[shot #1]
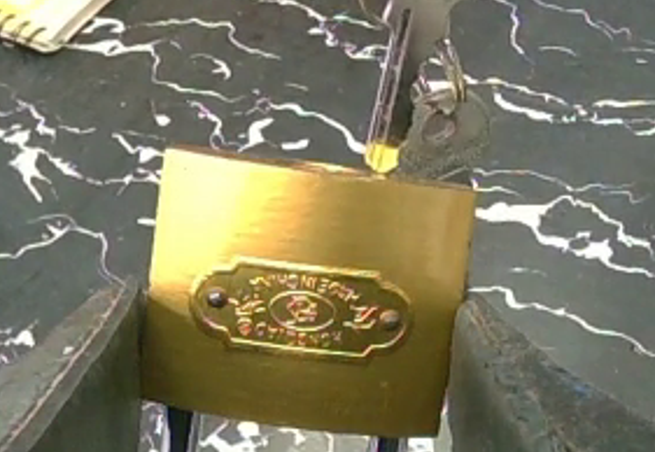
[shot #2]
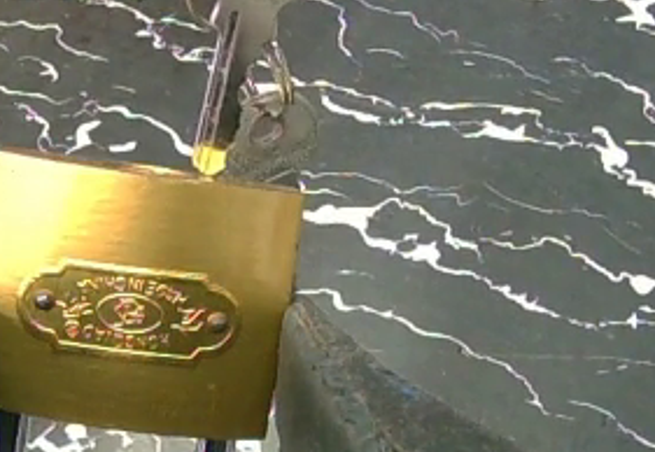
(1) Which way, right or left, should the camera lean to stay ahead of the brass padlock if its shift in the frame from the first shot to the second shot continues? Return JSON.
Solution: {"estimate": "left"}
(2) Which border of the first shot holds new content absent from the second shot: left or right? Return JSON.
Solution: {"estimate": "left"}
